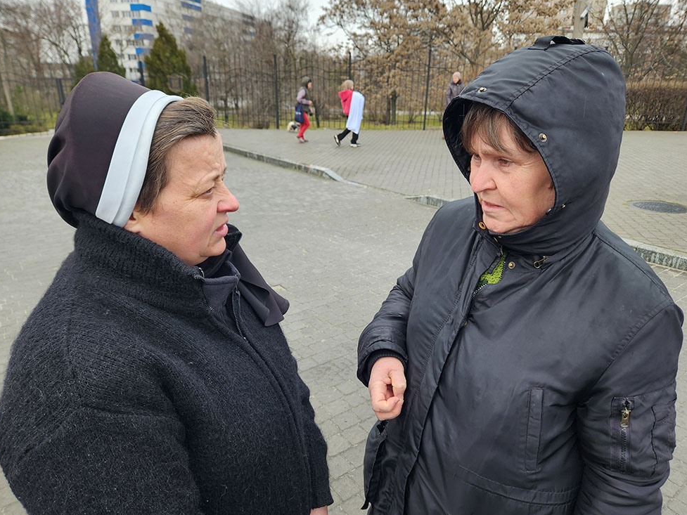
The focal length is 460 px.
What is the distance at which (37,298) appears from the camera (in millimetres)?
4649

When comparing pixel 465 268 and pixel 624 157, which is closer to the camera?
pixel 465 268

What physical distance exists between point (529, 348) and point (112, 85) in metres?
1.25

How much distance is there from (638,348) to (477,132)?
71cm

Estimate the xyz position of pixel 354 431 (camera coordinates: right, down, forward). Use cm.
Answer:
(7, 114, 299)

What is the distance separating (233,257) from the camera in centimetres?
157

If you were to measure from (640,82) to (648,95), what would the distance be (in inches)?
28.4

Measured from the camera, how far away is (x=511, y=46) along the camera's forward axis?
21.4 metres

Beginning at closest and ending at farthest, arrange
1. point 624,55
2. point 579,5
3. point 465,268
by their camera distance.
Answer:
point 465,268, point 579,5, point 624,55

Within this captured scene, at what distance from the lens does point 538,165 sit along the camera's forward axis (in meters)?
1.24

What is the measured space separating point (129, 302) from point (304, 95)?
45.6ft

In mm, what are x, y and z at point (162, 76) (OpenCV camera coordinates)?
(-8876, -8844, 22369)

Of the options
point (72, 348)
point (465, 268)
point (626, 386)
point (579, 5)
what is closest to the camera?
point (72, 348)

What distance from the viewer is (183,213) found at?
3.96ft

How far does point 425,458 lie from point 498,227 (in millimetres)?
743

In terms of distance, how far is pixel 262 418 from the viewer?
1.28 metres

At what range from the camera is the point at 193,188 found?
3.99 feet

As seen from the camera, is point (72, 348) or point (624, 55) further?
point (624, 55)

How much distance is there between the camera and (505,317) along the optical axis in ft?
4.19

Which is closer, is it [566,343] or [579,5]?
[566,343]

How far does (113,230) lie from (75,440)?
0.46 metres

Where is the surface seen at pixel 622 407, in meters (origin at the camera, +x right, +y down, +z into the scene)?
(0.68, 0.37, 1.11)

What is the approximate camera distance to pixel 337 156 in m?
12.6
